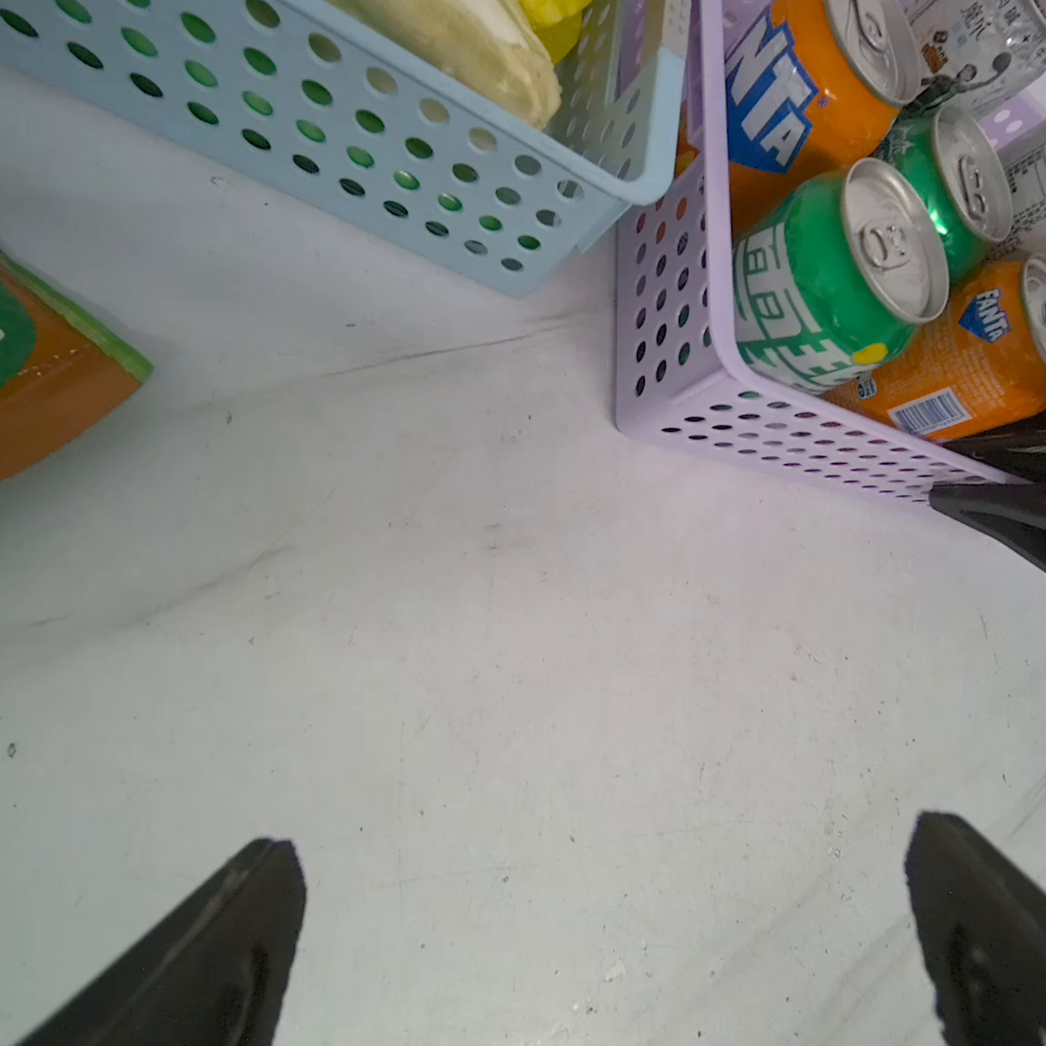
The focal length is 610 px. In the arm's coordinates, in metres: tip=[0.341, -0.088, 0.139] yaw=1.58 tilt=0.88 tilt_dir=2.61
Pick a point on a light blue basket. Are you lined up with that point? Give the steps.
Light blue basket: at (203, 48)
Where the gripper would land if lowered vertically: (368, 768)
Error right in the image ≈ -0.070 m
Error up in the image ≈ 0.176 m
Image right, in the arm's axes = (cos(yaw), sin(yaw)) = (cos(1.58), sin(1.58)) = (-0.009, 1.000)
Image up, in the arm's axes = (-sin(yaw), cos(yaw)) = (-1.000, -0.009)
Move = error right × image right + error up × image up = -0.070 × (-0.009, 1.000) + 0.176 × (-1.000, -0.009) = (-0.175, -0.072) m
Goal = tip + move = (0.341, -0.088) + (-0.175, -0.072) = (0.166, -0.160) m
Length of the move = √((-0.175)² + (-0.072)²) = 0.189 m
Lined up (within 0.02 m)? 0.189 ≥ 0.02, so no
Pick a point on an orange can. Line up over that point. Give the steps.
Orange can: at (827, 67)
Where the gripper would land if lowered vertically: (368, 768)
Error right in the image ≈ 0.124 m
Error up in the image ≈ 0.235 m
Image right, in the arm's axes = (cos(yaw), sin(yaw)) = (cos(1.58), sin(1.58)) = (-0.009, 1.000)
Image up, in the arm's axes = (-sin(yaw), cos(yaw)) = (-1.000, -0.009)
Move = error right × image right + error up × image up = 0.124 × (-0.009, 1.000) + 0.235 × (-1.000, -0.009) = (-0.236, 0.122) m
Goal = tip + move = (0.341, -0.088) + (-0.236, 0.122) = (0.105, 0.034) m
Length of the move = √((-0.236)² + 0.122²) = 0.266 m
Already lined up (within 0.02 m)? 0.266 ≥ 0.02, so no
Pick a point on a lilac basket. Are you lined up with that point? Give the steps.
Lilac basket: at (694, 401)
Where the gripper would land if lowered vertically: (368, 768)
Error right in the image ≈ 0.097 m
Error up in the image ≈ 0.121 m
Image right, in the arm's axes = (cos(yaw), sin(yaw)) = (cos(1.58), sin(1.58)) = (-0.009, 1.000)
Image up, in the arm's axes = (-sin(yaw), cos(yaw)) = (-1.000, -0.009)
Move = error right × image right + error up × image up = 0.097 × (-0.009, 1.000) + 0.121 × (-1.000, -0.009) = (-0.122, 0.096) m
Goal = tip + move = (0.341, -0.088) + (-0.122, 0.096) = (0.219, 0.008) m
Length of the move = √((-0.122)² + 0.096²) = 0.155 m
Lined up (within 0.02 m)? 0.155 ≥ 0.02, so no
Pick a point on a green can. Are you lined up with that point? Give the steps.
Green can: at (839, 268)
Where the gripper would land if lowered vertically: (368, 768)
Error right in the image ≈ 0.122 m
Error up in the image ≈ 0.155 m
Image right, in the arm's axes = (cos(yaw), sin(yaw)) = (cos(1.58), sin(1.58)) = (-0.009, 1.000)
Image up, in the arm's axes = (-sin(yaw), cos(yaw)) = (-1.000, -0.009)
Move = error right × image right + error up × image up = 0.122 × (-0.009, 1.000) + 0.155 × (-1.000, -0.009) = (-0.156, 0.121) m
Goal = tip + move = (0.341, -0.088) + (-0.156, 0.121) = (0.185, 0.033) m
Length of the move = √((-0.156)² + 0.121²) = 0.197 m
Lined up (within 0.02 m)? 0.197 ≥ 0.02, so no
